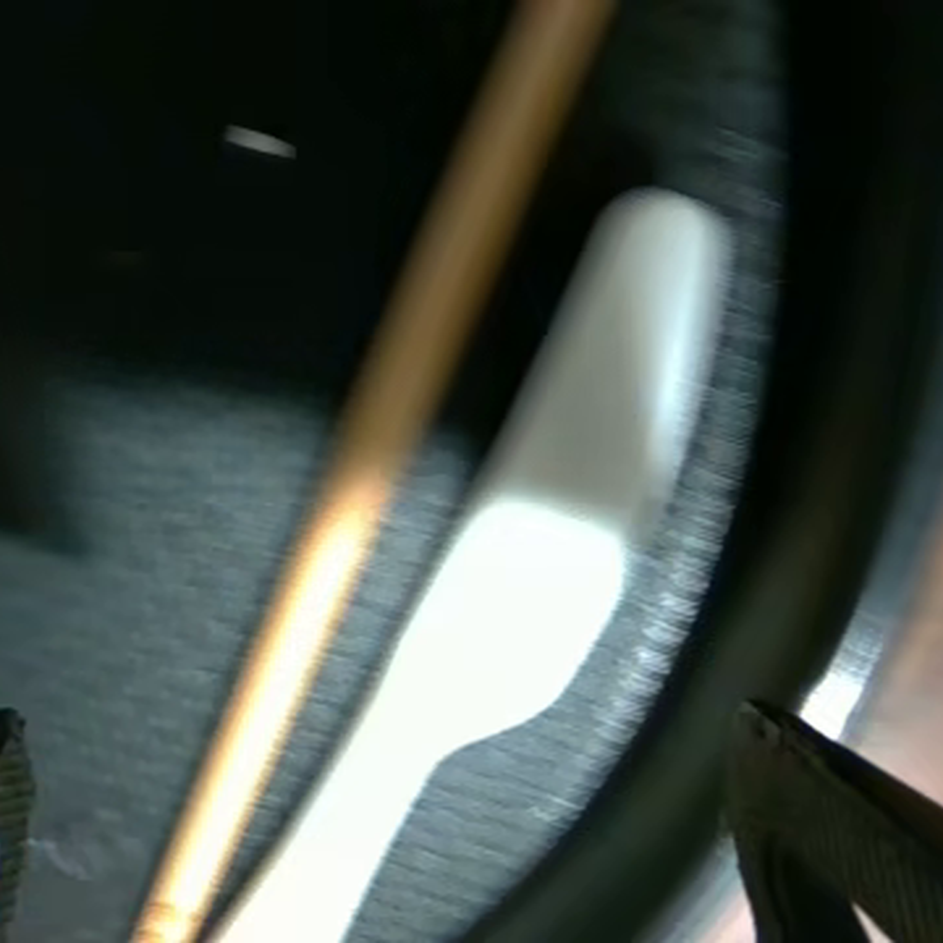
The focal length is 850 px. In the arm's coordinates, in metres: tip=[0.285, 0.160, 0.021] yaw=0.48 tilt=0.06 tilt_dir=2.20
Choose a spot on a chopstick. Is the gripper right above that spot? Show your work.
Chopstick: pixel (533, 77)
Spot straight below the gripper: (373, 646)
Error right in the image ~ 0.016 m
Error up in the image ~ 0.073 m
Image right, in the arm's axes = (cos(yaw), sin(yaw)) = (cos(0.48), sin(0.48)) = (0.887, 0.462)
Image up, in the arm's axes = (-sin(yaw), cos(yaw)) = (-0.462, 0.887)
Move = error right * image right + error up * image up = 0.016 * (0.887, 0.462) + 0.073 * (-0.462, 0.887) = (-0.020, 0.072) m
Goal = tip + move = (0.285, 0.160) + (-0.020, 0.072) = (0.265, 0.232) m
Length of the move = sqrt((-0.020)**2 + 0.072**2) = 0.075 m
Lined up (within 0.02 m)? 0.075 >= 0.02, so no
